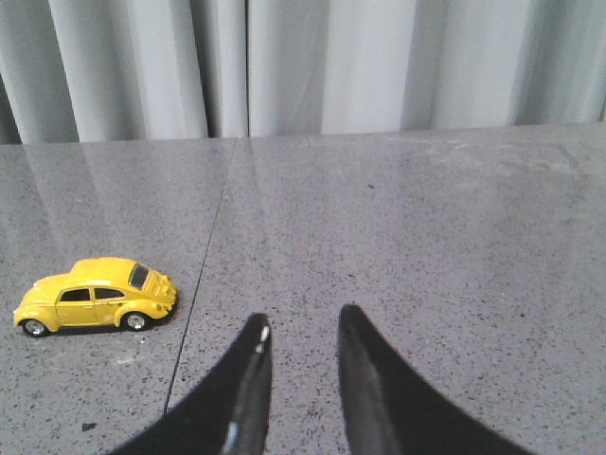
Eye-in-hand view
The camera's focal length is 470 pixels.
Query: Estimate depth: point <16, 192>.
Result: 0.537 m
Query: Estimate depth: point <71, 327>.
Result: 0.336 m
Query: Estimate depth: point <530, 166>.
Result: 0.569 m
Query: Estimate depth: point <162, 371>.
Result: 0.297 m
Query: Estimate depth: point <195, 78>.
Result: 0.655 m
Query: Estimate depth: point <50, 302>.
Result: 0.319 m
